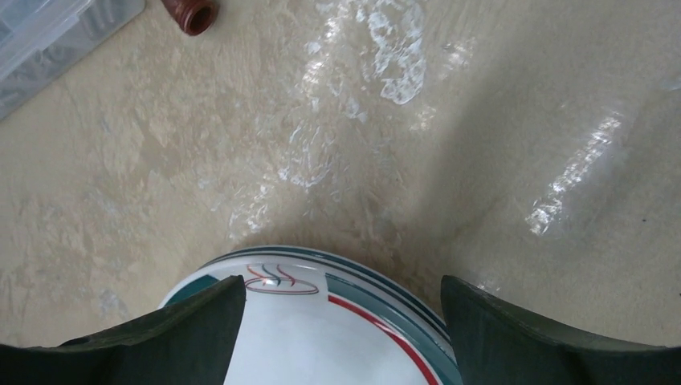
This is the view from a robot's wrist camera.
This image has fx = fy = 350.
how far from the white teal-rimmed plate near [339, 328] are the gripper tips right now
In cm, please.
4.9 cm away.

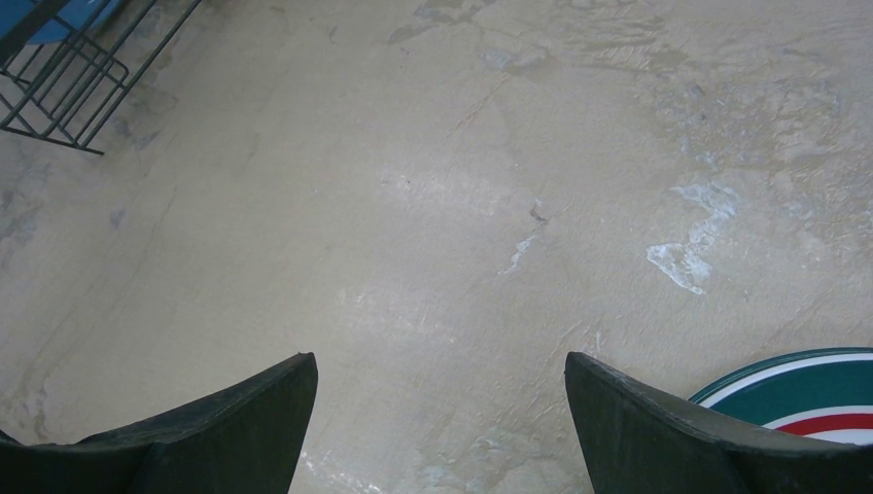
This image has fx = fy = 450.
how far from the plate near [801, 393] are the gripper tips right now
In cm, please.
14.6 cm away.

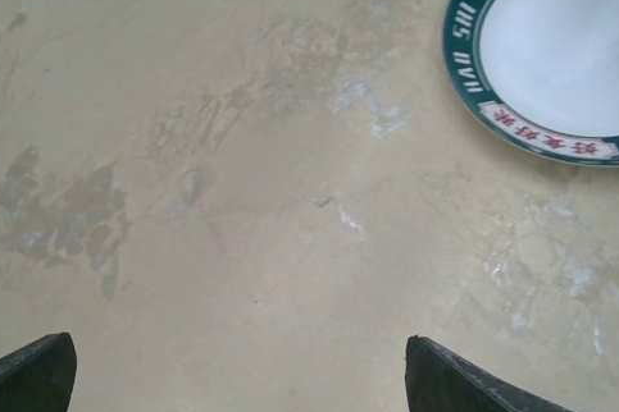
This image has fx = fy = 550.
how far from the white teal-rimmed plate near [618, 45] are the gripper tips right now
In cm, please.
37.5 cm away.

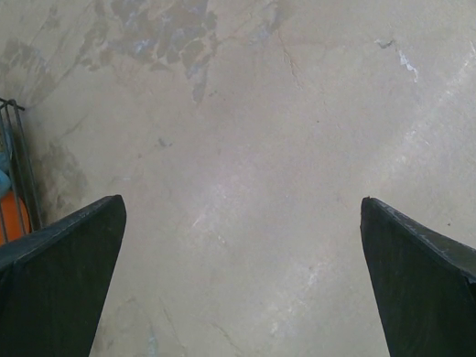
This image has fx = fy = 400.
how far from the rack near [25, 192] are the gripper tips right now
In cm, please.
37.2 cm away.

